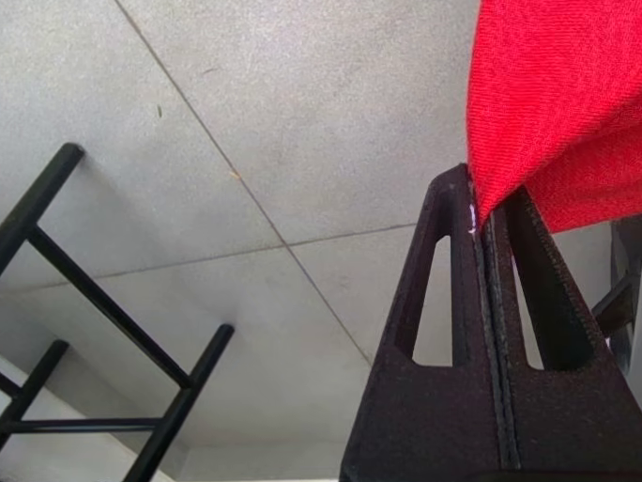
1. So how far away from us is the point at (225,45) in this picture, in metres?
0.675 m.
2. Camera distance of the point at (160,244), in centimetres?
96.4 cm.
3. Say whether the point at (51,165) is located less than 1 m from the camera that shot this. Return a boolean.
True
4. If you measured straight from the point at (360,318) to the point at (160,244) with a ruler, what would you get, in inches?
12.9 in.
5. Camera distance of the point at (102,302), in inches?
34.9 in.
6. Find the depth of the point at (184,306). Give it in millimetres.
1077 mm.
